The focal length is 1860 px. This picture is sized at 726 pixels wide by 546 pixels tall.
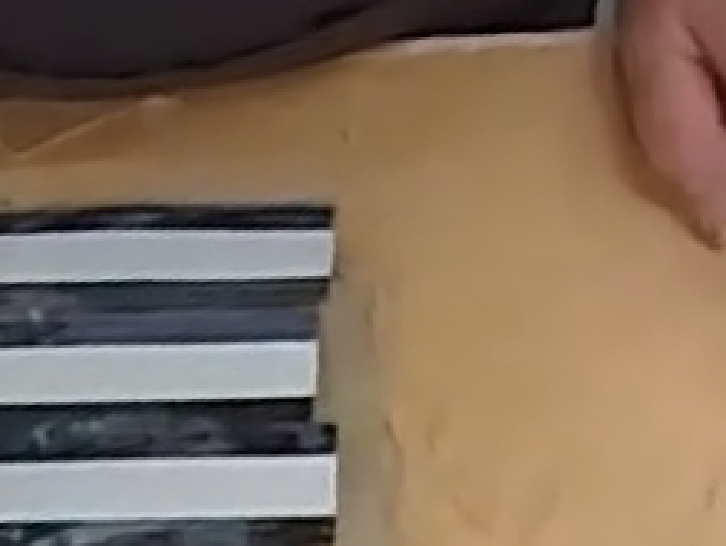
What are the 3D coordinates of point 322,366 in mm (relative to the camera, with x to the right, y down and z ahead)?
(-10, 23, 465)

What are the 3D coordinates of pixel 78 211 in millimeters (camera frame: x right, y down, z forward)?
(-76, -17, 496)

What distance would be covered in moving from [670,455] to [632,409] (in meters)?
0.015

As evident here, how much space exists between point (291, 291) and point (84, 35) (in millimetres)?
85

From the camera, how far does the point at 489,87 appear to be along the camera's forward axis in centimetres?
50.5

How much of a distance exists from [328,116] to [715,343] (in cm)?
11.9

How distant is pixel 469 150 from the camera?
0.496 metres

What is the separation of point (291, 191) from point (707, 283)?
0.363ft

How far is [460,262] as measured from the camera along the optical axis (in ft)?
1.575

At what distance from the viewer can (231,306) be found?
474 millimetres

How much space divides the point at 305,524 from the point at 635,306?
0.102 meters

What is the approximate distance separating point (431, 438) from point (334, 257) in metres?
0.057

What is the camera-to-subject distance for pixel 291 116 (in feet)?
1.645

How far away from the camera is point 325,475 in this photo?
448 mm

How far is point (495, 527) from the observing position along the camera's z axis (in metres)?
0.447

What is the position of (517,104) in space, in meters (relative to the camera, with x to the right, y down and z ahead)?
(0.042, -0.045, 0.503)

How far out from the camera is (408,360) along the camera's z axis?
1.525 feet

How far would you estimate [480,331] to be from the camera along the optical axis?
468 millimetres
